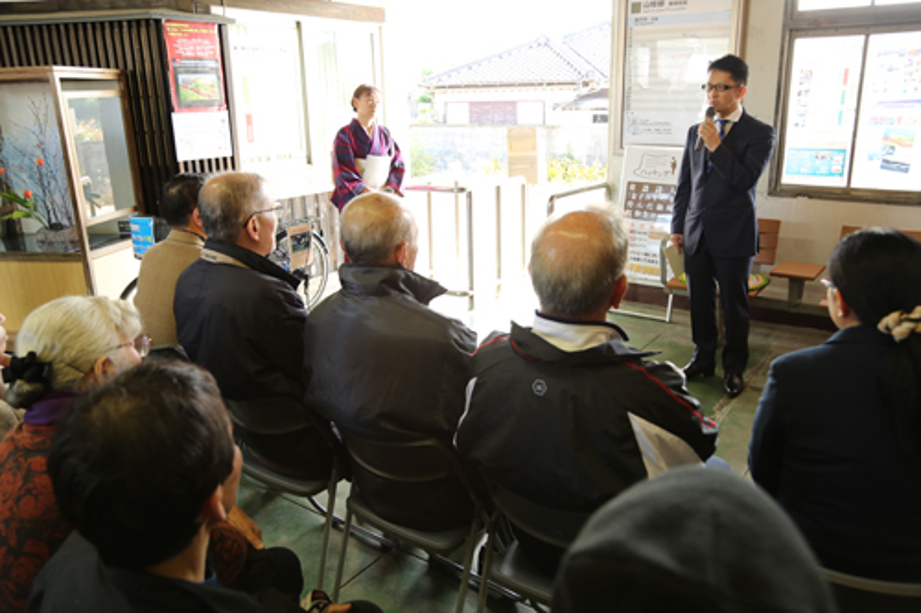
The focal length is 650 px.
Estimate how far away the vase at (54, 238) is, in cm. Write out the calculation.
Opposite edges: (36, 241), (78, 238)
Physical size ~ 25.5 cm
Apparent size = sqrt((78 - 36)**2 + (241 - 238)**2) = 42 px
Depth = focal length * physical size / apparent size = 650 * 25.5 / 42 = 394.6 cm
